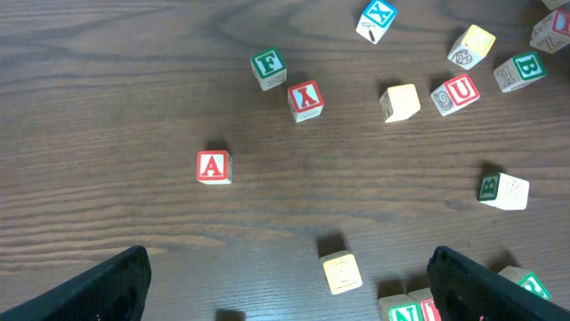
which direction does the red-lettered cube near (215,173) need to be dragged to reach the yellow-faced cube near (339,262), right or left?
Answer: Right
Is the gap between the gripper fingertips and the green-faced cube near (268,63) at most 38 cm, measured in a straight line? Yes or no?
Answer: Yes
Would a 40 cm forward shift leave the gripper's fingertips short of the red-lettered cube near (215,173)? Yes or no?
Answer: No
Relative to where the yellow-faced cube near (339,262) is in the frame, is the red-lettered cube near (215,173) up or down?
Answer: Up
